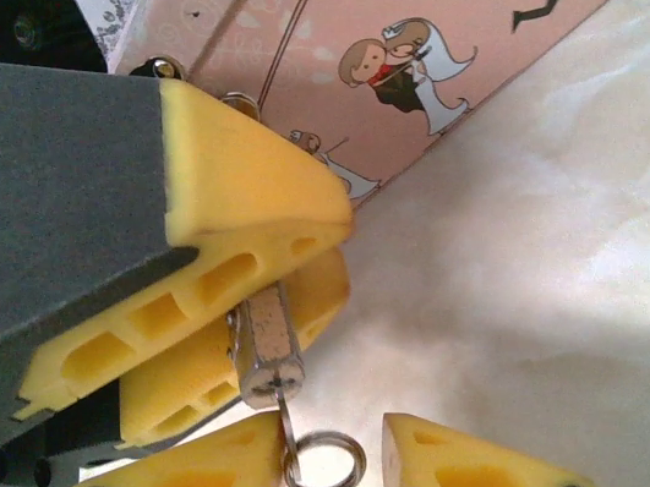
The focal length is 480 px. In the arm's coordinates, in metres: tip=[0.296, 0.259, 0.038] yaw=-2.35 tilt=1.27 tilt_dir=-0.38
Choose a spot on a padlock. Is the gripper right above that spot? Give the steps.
Padlock: at (263, 330)
Spot straight below the gripper: (337, 437)
Error right in the image ≈ 0.005 m (measured in the arm's xy plane; from this camera angle, the point appears left of the landing spot)
Error up in the image ≈ 0.015 m
Image right, in the arm's axes = (cos(yaw), sin(yaw)) = (cos(-2.35), sin(-2.35)) = (-0.703, -0.711)
Image up, in the arm's axes = (-sin(yaw), cos(yaw)) = (0.711, -0.703)
Move = error right · image right + error up · image up = 0.005 · (-0.703, -0.711) + 0.015 · (0.711, -0.703) = (0.007, -0.014) m
Target = tip + move = (0.296, 0.259) + (0.007, -0.014) = (0.303, 0.245) m
Distance to move = √(0.007² + (-0.014)²) = 0.016 m
Lined up (within 0.02 m)? 0.016 < 0.02, so yes
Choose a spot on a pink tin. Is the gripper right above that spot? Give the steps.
Pink tin: at (432, 67)
Spot straight below the gripper: (337, 437)
Error right in the image ≈ 0.035 m
Error up in the image ≈ 0.084 m
Image right, in the arm's axes = (cos(yaw), sin(yaw)) = (cos(-2.35), sin(-2.35)) = (-0.703, -0.711)
Image up, in the arm's axes = (-sin(yaw), cos(yaw)) = (0.711, -0.703)
Move = error right · image right + error up · image up = 0.035 · (-0.703, -0.711) + 0.084 · (0.711, -0.703) = (0.035, -0.084) m
Target = tip + move = (0.296, 0.259) + (0.035, -0.084) = (0.331, 0.175) m
Distance to move = √(0.035² + (-0.084)²) = 0.091 m
Lined up (within 0.02 m)? 0.091 ≥ 0.02, so no
